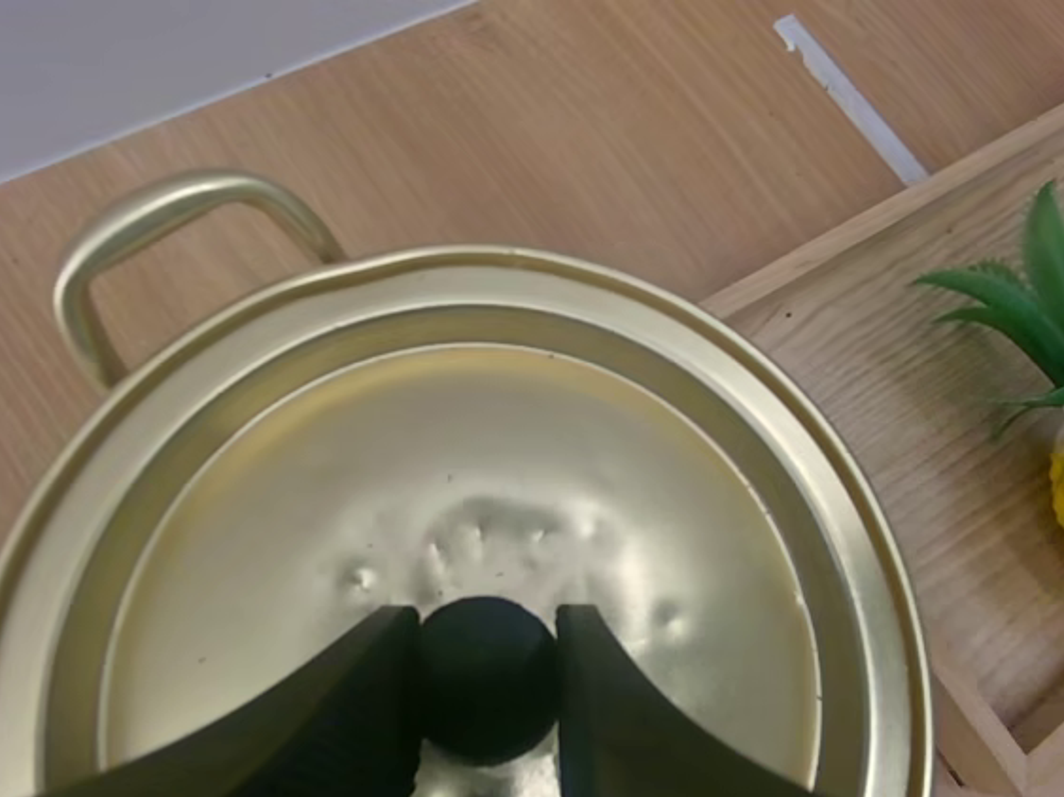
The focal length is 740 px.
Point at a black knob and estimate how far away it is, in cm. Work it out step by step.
Pixel: (486, 678)
Endpoints: (489, 597), (489, 763)
Span in pixels = 763 − 597 = 166 px
True span ≈ 2.6 cm
Distance from the camera = focal length × true span ÷ span in pixels = 740 × 2.6 ÷ 166 = 11.6 cm
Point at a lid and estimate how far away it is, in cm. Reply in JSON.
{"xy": [514, 454], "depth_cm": 14.8}
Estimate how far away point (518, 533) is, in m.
0.141
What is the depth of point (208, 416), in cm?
13.9
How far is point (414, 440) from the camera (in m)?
0.147
